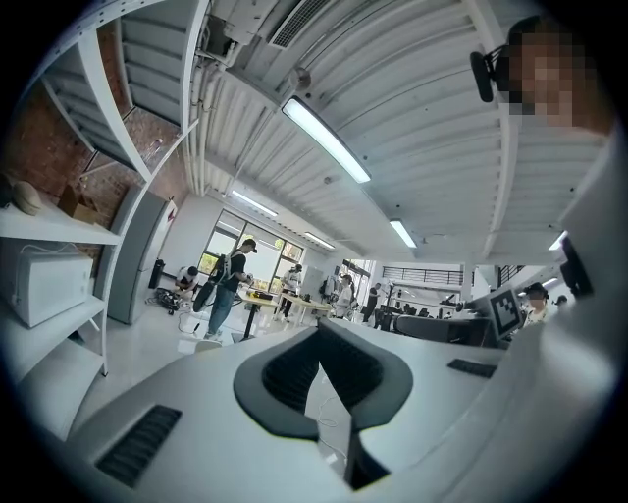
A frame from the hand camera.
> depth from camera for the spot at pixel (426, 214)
Around 7.5 feet.
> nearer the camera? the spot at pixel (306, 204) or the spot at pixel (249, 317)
The spot at pixel (249, 317).
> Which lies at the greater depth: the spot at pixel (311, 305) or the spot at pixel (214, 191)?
The spot at pixel (214, 191).
